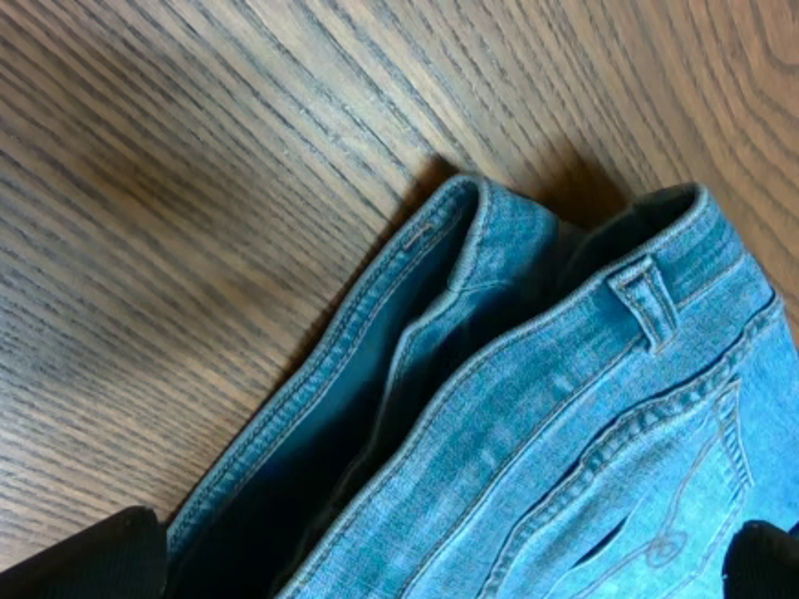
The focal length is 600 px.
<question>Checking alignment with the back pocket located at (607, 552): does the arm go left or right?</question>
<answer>Should be right.</answer>
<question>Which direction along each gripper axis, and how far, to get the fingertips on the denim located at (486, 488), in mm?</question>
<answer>Move 12 millimeters to the right, 49 millimeters down and 69 millimeters forward.</answer>
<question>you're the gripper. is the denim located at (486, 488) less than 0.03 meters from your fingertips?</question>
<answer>No</answer>
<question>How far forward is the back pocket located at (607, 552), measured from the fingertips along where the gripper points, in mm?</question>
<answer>110 millimeters from the fingertips.</answer>
